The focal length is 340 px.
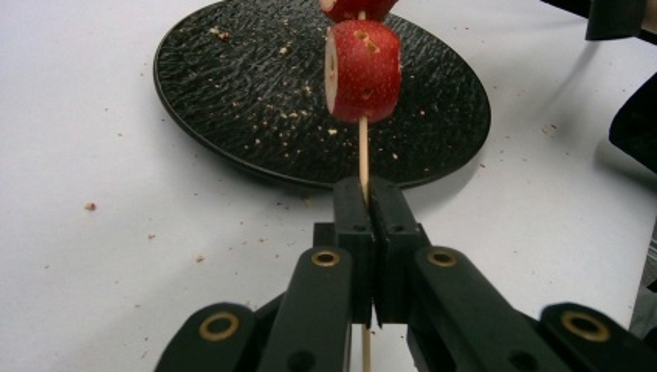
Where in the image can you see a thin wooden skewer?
[361,152]

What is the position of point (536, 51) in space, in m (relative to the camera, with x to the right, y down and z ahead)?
(0.211, -0.136, 0.338)

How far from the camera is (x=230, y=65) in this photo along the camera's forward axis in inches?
8.45

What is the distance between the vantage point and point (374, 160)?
0.578ft

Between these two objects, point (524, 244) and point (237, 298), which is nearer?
point (237, 298)

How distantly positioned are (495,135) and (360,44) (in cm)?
17.6

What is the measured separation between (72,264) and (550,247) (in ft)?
0.734

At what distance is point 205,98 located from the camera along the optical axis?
7.23 inches

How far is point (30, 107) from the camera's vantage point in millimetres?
182

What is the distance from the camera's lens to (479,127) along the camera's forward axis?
7.86 inches

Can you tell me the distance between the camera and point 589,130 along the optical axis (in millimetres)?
257

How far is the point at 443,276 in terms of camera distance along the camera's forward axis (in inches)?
2.56

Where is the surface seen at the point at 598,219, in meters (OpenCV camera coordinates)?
(0.158, 0.019, 0.196)

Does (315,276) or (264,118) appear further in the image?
(264,118)

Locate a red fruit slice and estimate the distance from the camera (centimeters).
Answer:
[364,72], 9.4 centimeters

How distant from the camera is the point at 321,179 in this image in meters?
0.153

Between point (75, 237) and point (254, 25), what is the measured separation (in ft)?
0.605

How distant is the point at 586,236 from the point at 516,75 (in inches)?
6.71

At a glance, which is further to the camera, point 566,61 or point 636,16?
point 566,61
